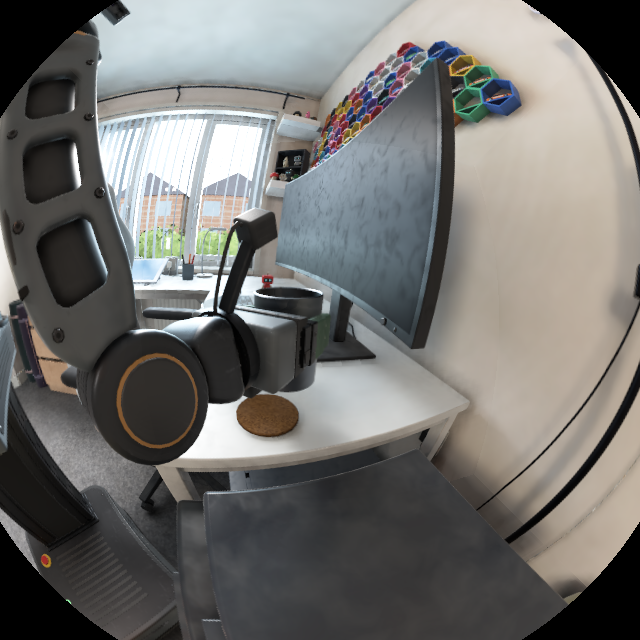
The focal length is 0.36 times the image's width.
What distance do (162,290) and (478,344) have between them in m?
1.212

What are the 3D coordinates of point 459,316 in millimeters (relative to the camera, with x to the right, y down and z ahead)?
(307, -8, 437)

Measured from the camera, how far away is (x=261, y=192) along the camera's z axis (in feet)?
5.146

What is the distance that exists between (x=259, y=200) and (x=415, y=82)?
1.688 metres

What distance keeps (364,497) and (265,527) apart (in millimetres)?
115

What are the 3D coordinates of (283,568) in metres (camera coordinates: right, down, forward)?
(-0.032, 0.219, 0.112)

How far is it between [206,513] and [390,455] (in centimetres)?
62.9

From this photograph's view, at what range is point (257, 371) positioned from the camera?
0.162 meters

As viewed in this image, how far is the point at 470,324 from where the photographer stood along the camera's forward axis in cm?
40.9

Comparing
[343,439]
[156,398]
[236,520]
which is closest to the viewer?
[156,398]

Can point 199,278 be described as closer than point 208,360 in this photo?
No

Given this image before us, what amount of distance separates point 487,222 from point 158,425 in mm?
557

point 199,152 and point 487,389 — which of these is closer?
point 487,389

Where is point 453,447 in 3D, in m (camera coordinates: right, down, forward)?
(0.312, 0.298, 0.411)

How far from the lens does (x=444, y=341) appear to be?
0.477 m

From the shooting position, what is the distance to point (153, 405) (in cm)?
7.7

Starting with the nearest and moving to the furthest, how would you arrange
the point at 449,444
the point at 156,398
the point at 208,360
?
the point at 156,398 < the point at 208,360 < the point at 449,444

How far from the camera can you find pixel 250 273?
1604mm

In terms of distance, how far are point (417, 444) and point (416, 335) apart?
1.573 ft

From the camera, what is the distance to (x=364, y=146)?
35.2 cm

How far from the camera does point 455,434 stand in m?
0.414

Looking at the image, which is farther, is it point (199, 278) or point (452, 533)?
point (199, 278)

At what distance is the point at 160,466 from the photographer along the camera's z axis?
0.195 meters
